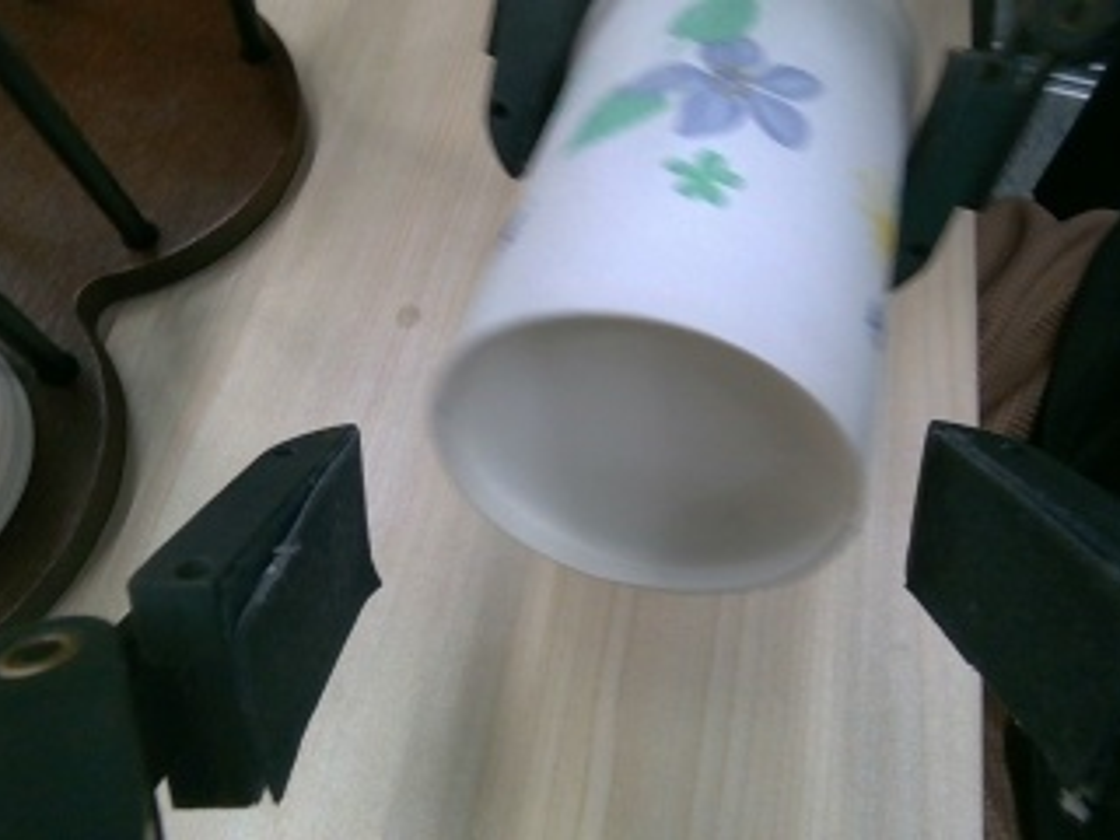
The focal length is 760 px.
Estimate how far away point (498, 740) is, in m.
0.158
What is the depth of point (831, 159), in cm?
9.4
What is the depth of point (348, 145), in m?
0.213
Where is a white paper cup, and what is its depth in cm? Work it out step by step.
Pixel: (656, 386)
Opposite edges: (493, 262), (883, 307)
Apparent span = sqrt((883 - 493)**2 + (307 - 262)**2) = 393 px
Physical span ~ 4.7 cm
Depth = focal length * physical span / apparent span = 760 * 4.7 / 393 = 9.1 cm
